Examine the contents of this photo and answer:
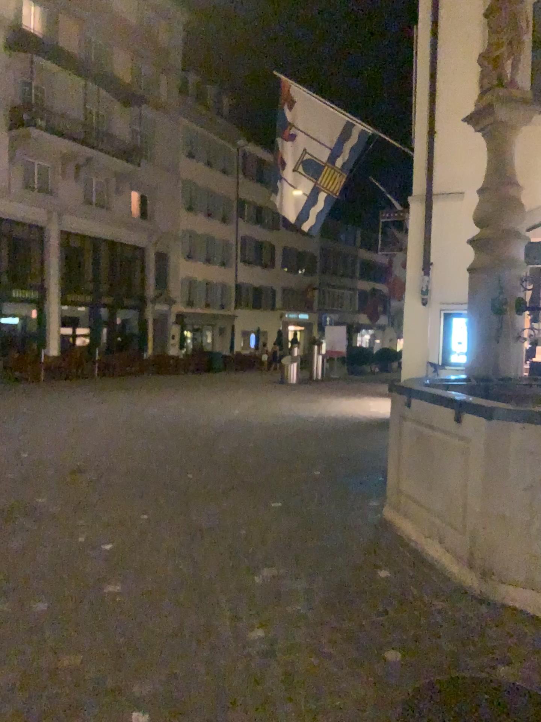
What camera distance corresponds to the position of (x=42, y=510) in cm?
479

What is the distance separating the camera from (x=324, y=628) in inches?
126

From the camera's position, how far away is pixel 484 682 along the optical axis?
270cm

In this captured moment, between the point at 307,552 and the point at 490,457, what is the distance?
1.43m

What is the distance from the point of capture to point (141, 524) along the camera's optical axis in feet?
15.2

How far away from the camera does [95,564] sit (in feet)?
13.1

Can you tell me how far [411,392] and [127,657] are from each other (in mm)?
2668

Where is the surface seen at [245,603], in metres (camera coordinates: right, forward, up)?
(-0.14, 3.47, -1.44)

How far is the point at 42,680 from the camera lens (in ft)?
8.84

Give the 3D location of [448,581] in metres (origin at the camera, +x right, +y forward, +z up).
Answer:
(1.09, 3.69, -1.39)

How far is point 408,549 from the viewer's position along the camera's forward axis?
4180mm

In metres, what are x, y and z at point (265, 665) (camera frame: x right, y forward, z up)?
(-0.02, 2.89, -1.49)

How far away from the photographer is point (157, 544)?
169 inches

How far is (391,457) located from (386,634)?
1.84m

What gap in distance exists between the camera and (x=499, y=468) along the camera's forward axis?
3.44 m
